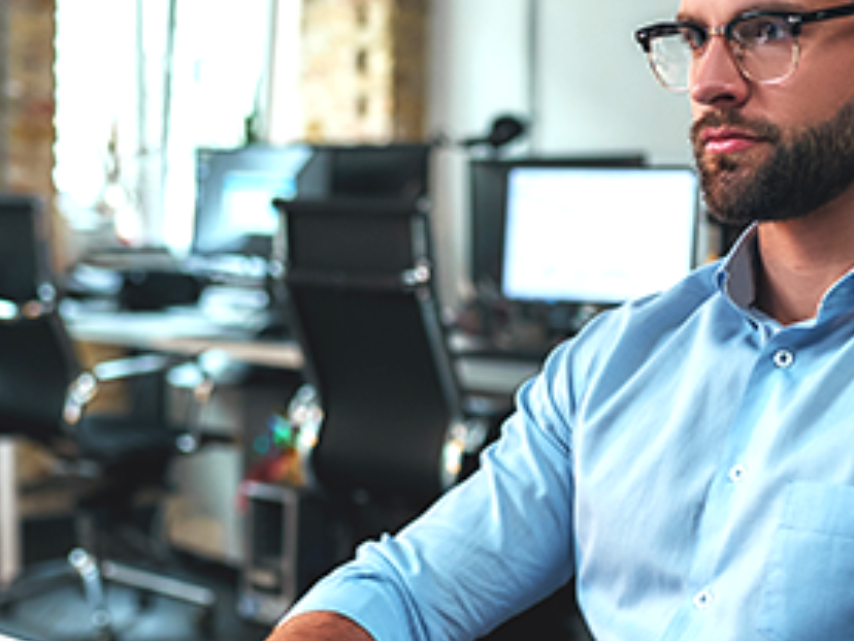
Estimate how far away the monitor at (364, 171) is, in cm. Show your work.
Endpoints: (299, 170), (429, 174)
Physical span ≈ 36.6 cm
Apparent span = √((429 − 299)² + (174 − 170)²) = 130 px
Focal length ≈ 1560 px
Distance = focal length × physical span ÷ apparent span = 1560 × 36.6 ÷ 130 = 439.2 cm
